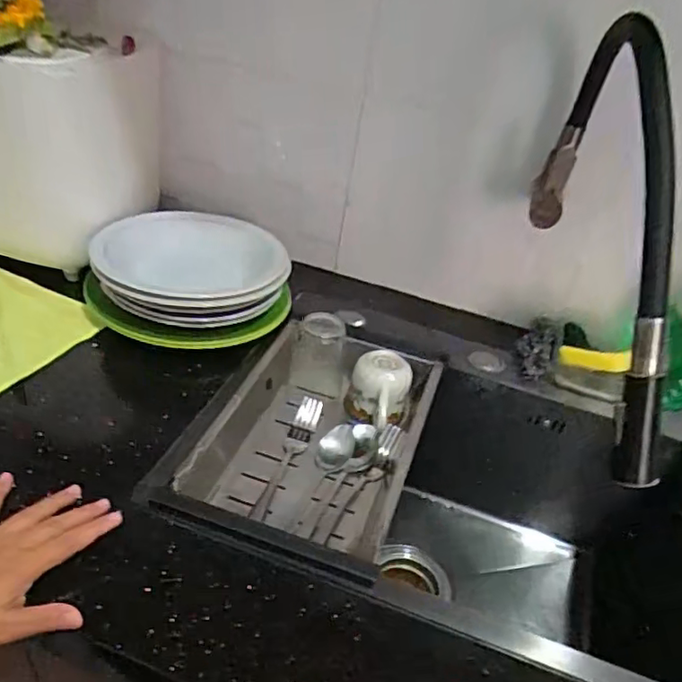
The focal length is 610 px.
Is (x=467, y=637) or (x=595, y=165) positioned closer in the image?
(x=467, y=637)

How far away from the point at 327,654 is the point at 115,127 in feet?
2.062

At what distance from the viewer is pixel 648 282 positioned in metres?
0.493

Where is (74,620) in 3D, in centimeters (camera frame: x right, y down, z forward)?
(-18.8, 19.7, 39.1)

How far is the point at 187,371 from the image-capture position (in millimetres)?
681

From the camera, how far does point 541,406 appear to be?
0.733 meters

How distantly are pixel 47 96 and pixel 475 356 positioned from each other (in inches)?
21.16

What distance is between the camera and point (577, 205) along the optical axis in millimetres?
743

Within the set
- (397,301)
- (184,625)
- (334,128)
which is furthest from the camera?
(334,128)

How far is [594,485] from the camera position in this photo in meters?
0.749

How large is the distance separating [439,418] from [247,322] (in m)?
0.268

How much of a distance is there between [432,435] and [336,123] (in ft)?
1.713

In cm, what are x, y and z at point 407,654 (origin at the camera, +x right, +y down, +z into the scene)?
(5.1, 23.7, 43.0)

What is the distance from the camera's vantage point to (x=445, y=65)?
67.4cm

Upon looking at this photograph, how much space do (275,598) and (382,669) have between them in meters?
0.097

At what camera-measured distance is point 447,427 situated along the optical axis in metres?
0.771

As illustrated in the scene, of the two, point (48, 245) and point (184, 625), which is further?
point (48, 245)

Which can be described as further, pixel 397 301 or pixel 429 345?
pixel 397 301

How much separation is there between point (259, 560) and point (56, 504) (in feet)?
0.562

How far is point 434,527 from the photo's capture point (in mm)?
828

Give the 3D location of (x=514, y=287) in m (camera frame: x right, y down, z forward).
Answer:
(0.220, -0.059, 0.825)

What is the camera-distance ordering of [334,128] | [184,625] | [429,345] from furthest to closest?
[334,128]
[429,345]
[184,625]

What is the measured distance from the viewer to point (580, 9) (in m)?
0.609
